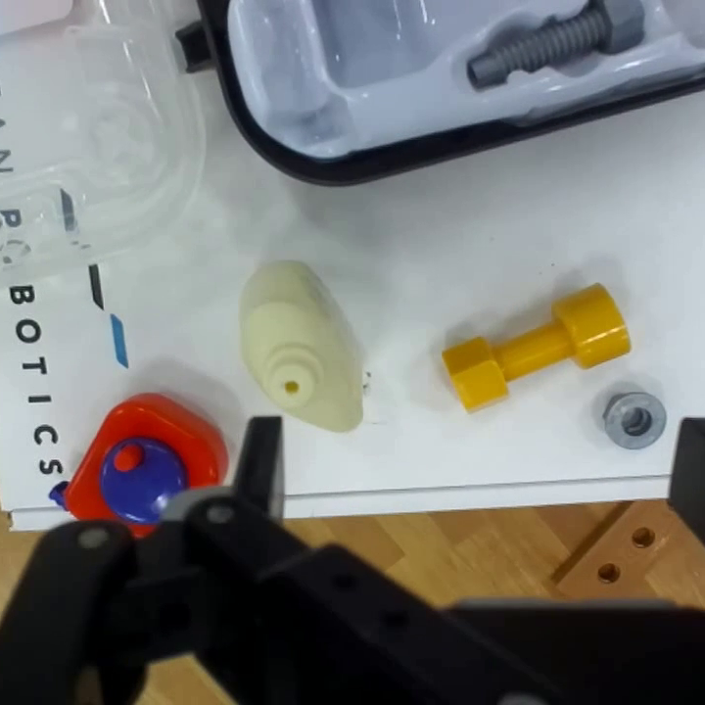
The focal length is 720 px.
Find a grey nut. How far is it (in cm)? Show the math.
Pixel: (636, 409)
Endpoints: (603, 420), (665, 420)
Size in pixels = 665 - 603 = 62 px
Physical size ≈ 2.5 cm
Distance = focal length · physical size / size in pixels = 720 · 2.5 / 62 = 29.0 cm
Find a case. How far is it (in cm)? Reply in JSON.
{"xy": [353, 99], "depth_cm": 21.9}
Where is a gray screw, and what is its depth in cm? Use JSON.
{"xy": [606, 27], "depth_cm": 21.4}
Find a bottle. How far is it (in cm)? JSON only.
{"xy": [302, 358], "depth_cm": 20.6}
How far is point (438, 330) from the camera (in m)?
0.293
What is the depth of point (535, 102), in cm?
22.2
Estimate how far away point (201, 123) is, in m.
0.266
